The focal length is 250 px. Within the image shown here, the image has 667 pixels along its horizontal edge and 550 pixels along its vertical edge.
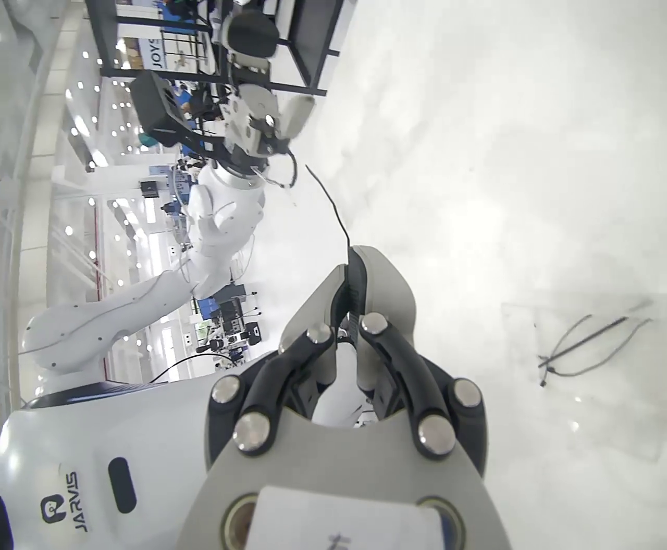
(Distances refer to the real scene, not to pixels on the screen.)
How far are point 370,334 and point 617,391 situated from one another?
21.3 cm

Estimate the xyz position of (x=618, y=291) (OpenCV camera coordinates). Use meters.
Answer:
(0.184, 0.018, 0.158)

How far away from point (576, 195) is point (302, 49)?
47.40 inches

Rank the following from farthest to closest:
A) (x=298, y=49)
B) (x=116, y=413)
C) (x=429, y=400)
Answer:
(x=298, y=49) → (x=116, y=413) → (x=429, y=400)

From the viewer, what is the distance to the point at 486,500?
48 millimetres

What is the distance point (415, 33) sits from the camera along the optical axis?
0.826 ft

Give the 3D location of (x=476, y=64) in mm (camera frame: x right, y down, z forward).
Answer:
(115, -174, 208)

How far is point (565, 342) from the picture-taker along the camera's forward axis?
19.1 cm

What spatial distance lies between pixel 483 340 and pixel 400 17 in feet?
1.192

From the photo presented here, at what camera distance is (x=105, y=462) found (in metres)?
0.284

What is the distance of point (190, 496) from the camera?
0.327m

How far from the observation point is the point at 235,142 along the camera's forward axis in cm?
28.9

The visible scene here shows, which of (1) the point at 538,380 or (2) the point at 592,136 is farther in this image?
(1) the point at 538,380

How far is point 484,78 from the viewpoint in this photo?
205 mm

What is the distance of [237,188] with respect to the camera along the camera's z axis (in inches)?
13.40

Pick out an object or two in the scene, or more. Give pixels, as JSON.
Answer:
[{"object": "clear bag", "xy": [577, 381]}, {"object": "zip tie", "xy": [335, 209]}]

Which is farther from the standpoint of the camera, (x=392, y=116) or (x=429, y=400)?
(x=392, y=116)

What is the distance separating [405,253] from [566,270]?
169mm
